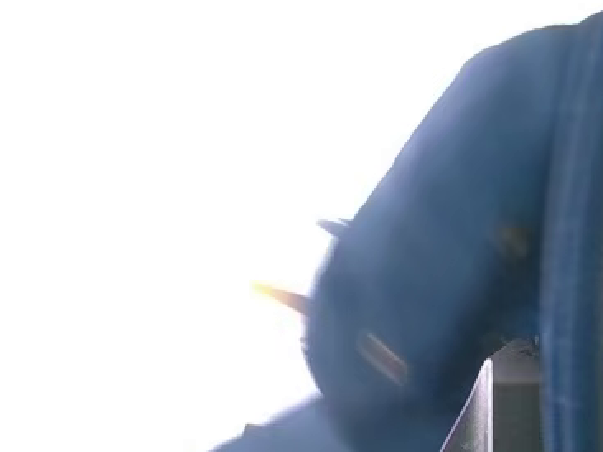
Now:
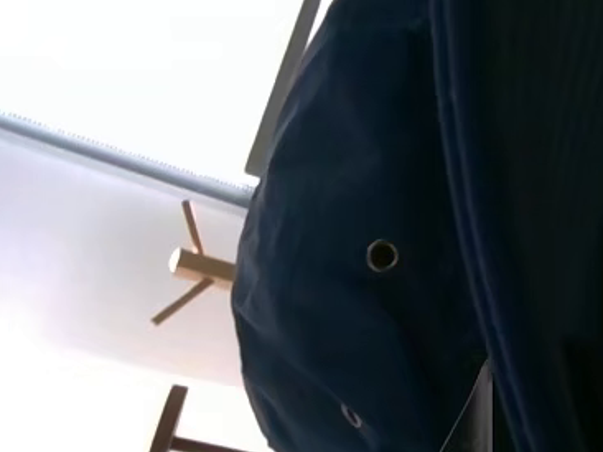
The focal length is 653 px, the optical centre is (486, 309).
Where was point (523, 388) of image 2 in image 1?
on the gripper
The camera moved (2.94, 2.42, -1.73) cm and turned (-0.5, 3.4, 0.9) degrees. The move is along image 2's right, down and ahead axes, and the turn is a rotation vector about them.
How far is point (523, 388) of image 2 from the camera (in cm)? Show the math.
Match in image 1: it moves with the camera, so can't triangulate
Depth ≈ 6.5 cm
